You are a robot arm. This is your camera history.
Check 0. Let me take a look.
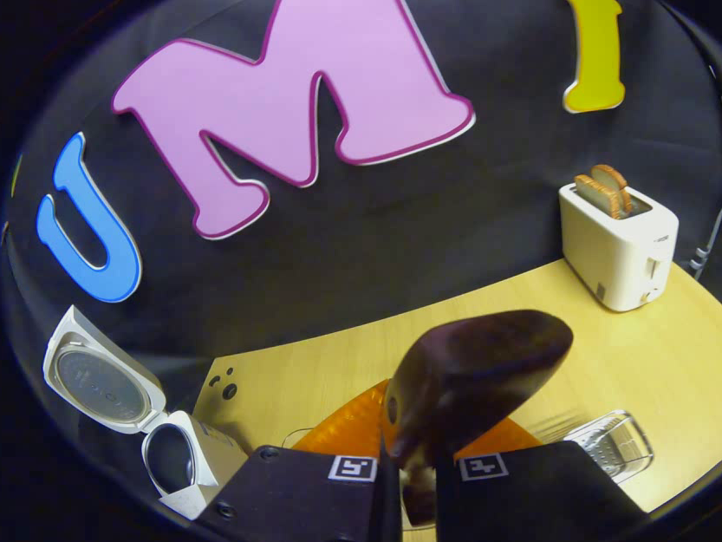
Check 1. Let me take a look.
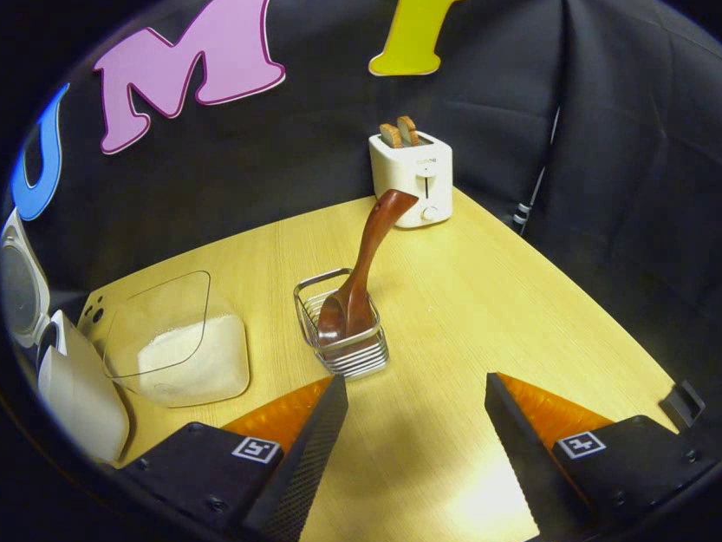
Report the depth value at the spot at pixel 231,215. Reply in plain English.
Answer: The estimated depth of the spot at pixel 231,215 from the camera is 565 millimeters.
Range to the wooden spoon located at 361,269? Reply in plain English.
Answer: The range from the camera to the wooden spoon located at 361,269 is 257 millimeters.
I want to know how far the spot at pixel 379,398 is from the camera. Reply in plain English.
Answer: The distance from the camera to the spot at pixel 379,398 is 280 millimeters.
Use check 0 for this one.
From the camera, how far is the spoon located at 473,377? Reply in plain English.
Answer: Seen from the camera, the spoon located at 473,377 lies at a depth of 50 millimeters.
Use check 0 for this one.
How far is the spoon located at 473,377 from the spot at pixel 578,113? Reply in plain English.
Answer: The spot at pixel 578,113 lies at a distance from the spoon located at 473,377 of about 439 millimeters.
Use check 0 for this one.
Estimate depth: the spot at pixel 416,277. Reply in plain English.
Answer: The z-distance from the camera to the spot at pixel 416,277 is 459 millimeters.
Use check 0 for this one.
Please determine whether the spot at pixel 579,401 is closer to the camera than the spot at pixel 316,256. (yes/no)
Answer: yes
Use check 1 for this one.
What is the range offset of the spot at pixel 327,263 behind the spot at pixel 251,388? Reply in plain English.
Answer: The additional distance from the camera to the spot at pixel 327,263, beyond the spot at pixel 251,388, is 170 millimeters.
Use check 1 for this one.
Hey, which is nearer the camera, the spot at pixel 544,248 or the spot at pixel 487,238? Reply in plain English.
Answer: For the spot at pixel 544,248 versus the spot at pixel 487,238, closer to the camera is the spot at pixel 487,238.
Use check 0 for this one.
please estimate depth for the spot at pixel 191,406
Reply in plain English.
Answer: Looking through the camera, the spot at pixel 191,406 is about 560 millimeters away.
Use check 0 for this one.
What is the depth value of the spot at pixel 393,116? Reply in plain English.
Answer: The spot at pixel 393,116 appears at a camera distance of 245 millimeters.
